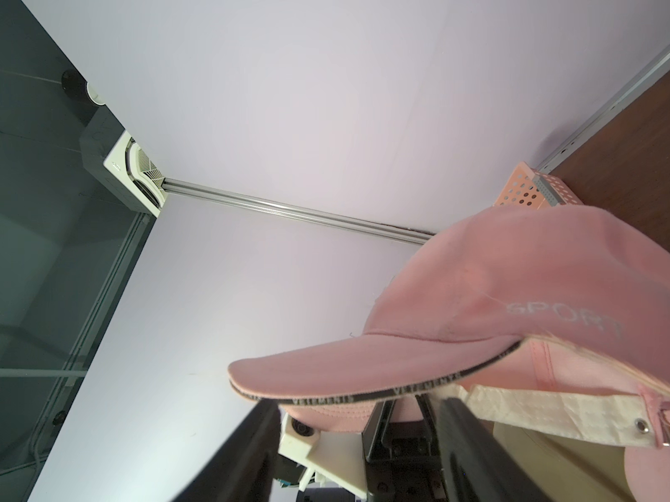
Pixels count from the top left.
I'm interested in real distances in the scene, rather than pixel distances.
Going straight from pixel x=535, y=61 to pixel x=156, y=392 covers 97.1 centimeters.
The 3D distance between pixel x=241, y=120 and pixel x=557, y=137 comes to 60.8 centimeters.
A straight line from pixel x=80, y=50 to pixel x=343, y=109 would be 47.8 centimeters long.
